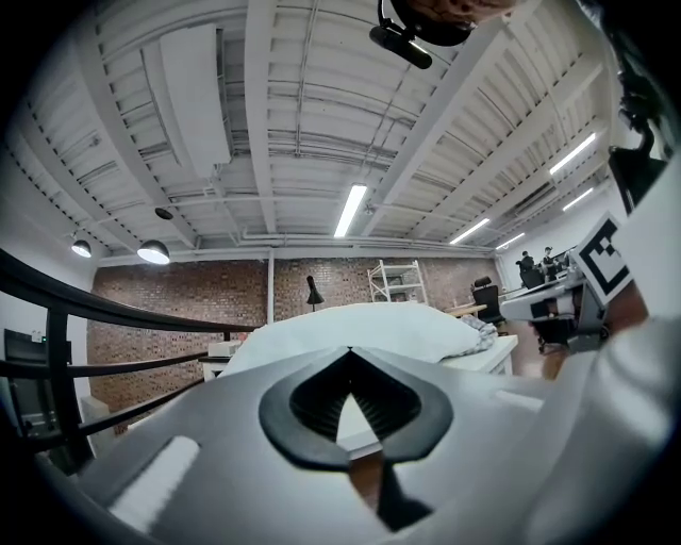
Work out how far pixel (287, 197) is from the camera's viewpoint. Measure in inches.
The depth is 83.4in.
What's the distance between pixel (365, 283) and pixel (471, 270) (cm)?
Around 403.5cm, point to point.
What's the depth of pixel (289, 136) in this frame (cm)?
157.1cm.
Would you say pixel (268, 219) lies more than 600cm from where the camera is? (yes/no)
No.
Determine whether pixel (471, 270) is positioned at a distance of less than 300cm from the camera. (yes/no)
No.
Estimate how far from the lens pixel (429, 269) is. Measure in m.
Roughly 4.170m.
